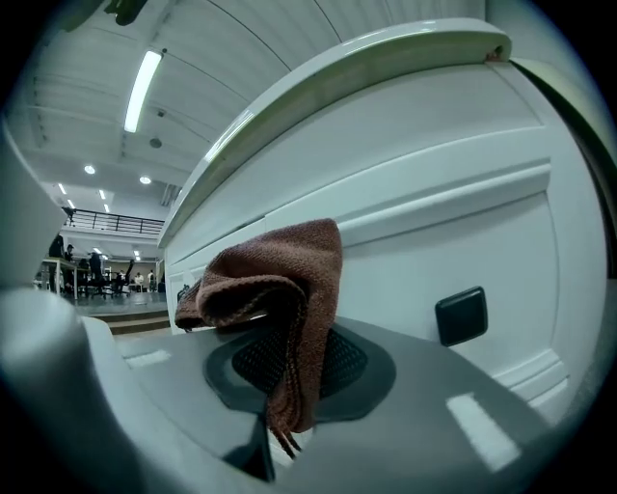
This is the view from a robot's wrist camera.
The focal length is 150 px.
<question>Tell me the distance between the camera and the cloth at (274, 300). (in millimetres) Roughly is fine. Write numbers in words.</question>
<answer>Eighty-five millimetres</answer>
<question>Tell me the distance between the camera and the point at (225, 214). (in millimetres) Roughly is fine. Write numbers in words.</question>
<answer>Two hundred five millimetres</answer>
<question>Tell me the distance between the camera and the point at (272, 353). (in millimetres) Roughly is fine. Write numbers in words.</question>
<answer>Seventy-four millimetres</answer>
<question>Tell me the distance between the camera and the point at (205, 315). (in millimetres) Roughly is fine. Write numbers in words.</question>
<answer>Sixty-eight millimetres</answer>
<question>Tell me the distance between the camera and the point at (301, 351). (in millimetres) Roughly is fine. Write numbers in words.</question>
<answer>Seventy-eight millimetres</answer>
